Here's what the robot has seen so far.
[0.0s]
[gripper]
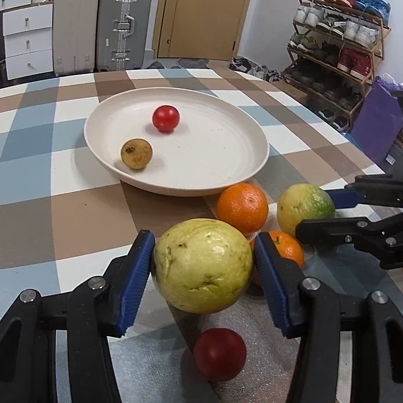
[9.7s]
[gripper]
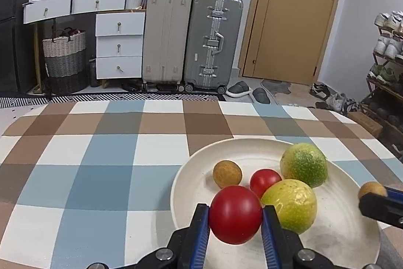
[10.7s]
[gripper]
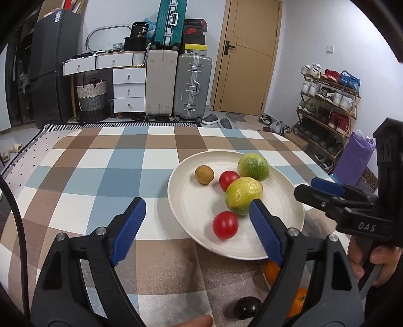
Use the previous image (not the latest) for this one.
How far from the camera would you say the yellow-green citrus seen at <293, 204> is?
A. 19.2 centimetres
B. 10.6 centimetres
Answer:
A. 19.2 centimetres
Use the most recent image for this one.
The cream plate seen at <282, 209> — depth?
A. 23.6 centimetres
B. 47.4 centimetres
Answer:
A. 23.6 centimetres
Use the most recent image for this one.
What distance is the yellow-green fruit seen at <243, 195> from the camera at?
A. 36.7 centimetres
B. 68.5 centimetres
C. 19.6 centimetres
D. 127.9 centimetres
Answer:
C. 19.6 centimetres
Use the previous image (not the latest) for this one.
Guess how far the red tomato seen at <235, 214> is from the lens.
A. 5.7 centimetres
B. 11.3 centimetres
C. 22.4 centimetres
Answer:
B. 11.3 centimetres
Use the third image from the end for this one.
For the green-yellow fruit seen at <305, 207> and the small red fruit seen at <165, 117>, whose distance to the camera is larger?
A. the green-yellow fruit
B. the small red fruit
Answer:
B. the small red fruit
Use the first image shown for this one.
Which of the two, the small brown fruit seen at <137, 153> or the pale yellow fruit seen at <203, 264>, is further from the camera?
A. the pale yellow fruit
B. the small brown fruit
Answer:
B. the small brown fruit
